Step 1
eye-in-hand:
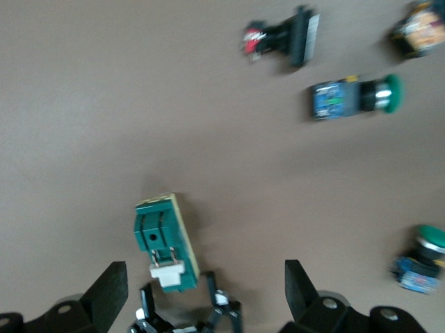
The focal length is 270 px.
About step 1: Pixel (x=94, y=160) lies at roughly 319mm from the camera.
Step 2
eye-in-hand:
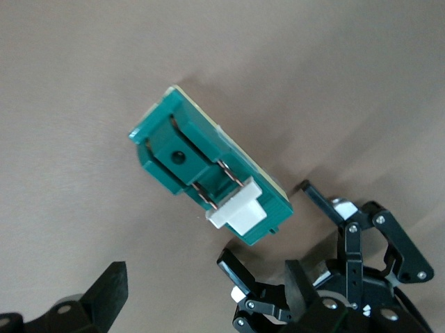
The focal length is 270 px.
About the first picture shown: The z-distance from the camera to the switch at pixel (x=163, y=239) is 297mm.
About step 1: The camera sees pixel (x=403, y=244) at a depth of 328mm.
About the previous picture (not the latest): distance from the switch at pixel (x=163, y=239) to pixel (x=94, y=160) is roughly 127mm
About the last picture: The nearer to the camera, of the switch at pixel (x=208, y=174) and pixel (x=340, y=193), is the switch at pixel (x=208, y=174).
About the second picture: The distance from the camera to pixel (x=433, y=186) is 218mm.
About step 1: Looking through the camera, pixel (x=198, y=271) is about 354mm away.
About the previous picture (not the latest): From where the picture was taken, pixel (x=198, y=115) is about 296mm away.
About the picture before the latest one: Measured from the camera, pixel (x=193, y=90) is 288mm away.
